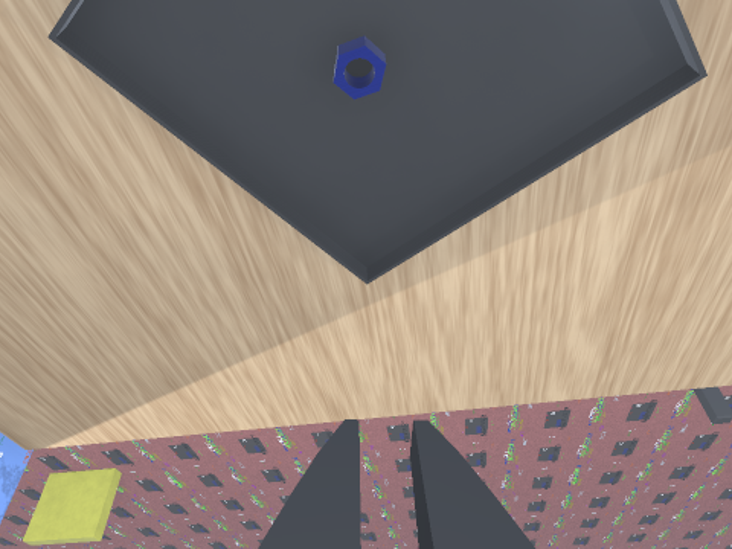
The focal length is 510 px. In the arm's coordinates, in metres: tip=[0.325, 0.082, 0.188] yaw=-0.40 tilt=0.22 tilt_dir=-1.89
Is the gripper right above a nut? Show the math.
Nut: at (362, 83)
Where the gripper would land: (360, 53)
Gap right in the image: about 0.001 m
Gap up in the image: about -0.014 m
Image right, in the arm's axes = (cos(yaw), sin(yaw)) = (cos(-0.40), sin(-0.40)) = (0.921, -0.389)
Image up, in the arm's axes = (-sin(yaw), cos(yaw)) = (0.389, 0.921)
Move = gap right * image right + gap up * image up = 0.001 * (0.921, -0.389) + (-0.014) * (0.389, 0.921) = (-0.005, -0.013) m
New position = tip + move = (0.325, 0.082) + (-0.005, -0.013) = (0.320, 0.069) m
Length of the move = sqrt((-0.005)^2 + (-0.013)^2) = 0.014 m
Lined up (within 0.02 m)? 0.014 < 0.02, so yes
